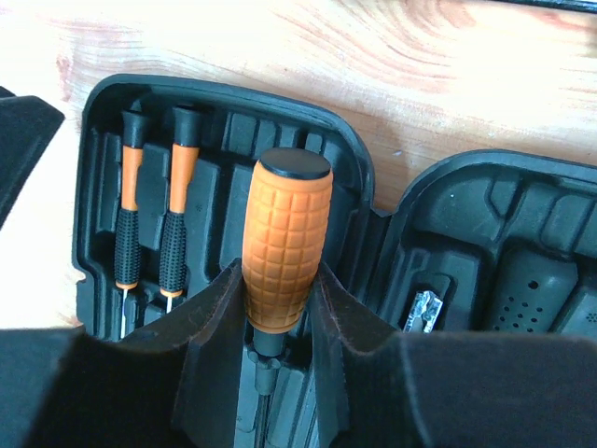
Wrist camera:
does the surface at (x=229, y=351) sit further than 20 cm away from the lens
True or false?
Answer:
false
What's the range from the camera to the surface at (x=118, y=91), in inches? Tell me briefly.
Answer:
In camera coordinates, the surface at (x=118, y=91) has a depth of 6.3 in.
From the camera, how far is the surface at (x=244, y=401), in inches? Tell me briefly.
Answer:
The surface at (x=244, y=401) has a depth from the camera of 7.2 in.
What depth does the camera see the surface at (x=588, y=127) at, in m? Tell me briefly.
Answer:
Measured from the camera, the surface at (x=588, y=127) is 0.127 m away.
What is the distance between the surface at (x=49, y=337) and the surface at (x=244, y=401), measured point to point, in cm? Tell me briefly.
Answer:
The Euclidean distance from the surface at (x=49, y=337) to the surface at (x=244, y=401) measures 16.9 cm.
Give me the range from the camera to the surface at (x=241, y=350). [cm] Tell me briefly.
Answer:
The surface at (x=241, y=350) lies at roughly 11.3 cm from the camera.
